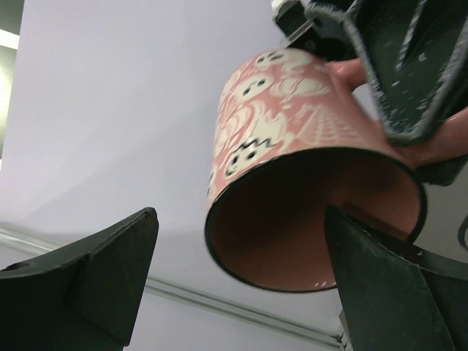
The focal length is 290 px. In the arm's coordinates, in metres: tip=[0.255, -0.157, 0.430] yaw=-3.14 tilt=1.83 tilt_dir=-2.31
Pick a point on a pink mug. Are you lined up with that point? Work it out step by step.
Pink mug: pixel (300, 149)
Spot straight below the gripper: (261, 221)
Offset right in the picture ≈ 0.038 m
Offset up in the picture ≈ -0.053 m (measured parallel to the ground, though from here the point appears above the landing spot)
Picture right, in the arm's axes = (cos(yaw), sin(yaw)) = (cos(-3.14), sin(-3.14)) = (-1.000, -0.002)
Picture up, in the arm's axes = (-sin(yaw), cos(yaw)) = (0.002, -1.000)
Move = offset right × picture right + offset up × picture up = 0.038 × (-1.000, -0.002) + (-0.053) × (0.002, -1.000) = (-0.038, 0.053) m
New position = tip + move = (0.255, -0.157) + (-0.038, 0.053) = (0.217, -0.104) m
Length of the move = √((-0.038)² + 0.053²) = 0.065 m
Lined up (within 0.02 m)? 0.065 ≥ 0.02, so no
